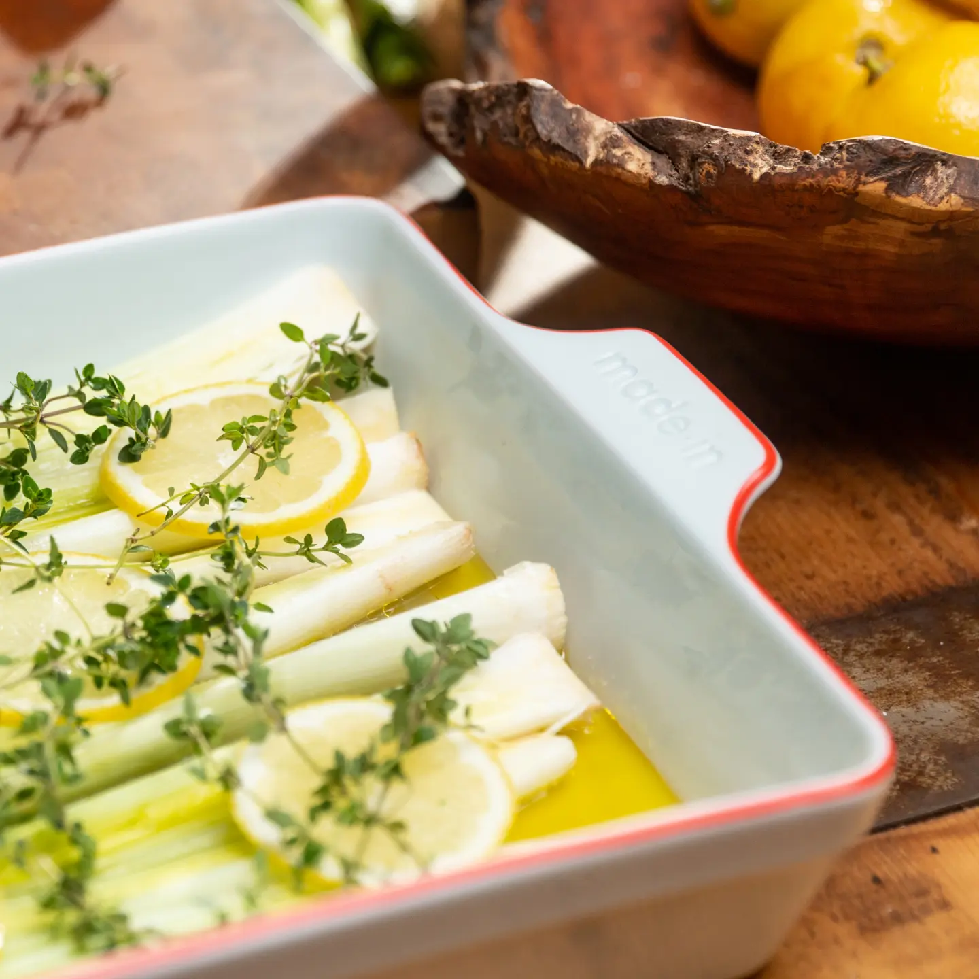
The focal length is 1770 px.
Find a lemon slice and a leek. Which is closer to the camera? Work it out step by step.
Lemon slice: at (424, 803), depth ≈ 35.5 cm
Leek: at (327, 672), depth ≈ 40.2 cm
Comparison: 35.5 < 40.2
Answer: lemon slice
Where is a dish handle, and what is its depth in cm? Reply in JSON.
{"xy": [659, 421], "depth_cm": 40.9}
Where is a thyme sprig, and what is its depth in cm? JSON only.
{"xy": [360, 769], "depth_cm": 34.6}
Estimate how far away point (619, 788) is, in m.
0.395
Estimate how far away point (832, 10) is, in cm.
49.6
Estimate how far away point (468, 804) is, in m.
0.356
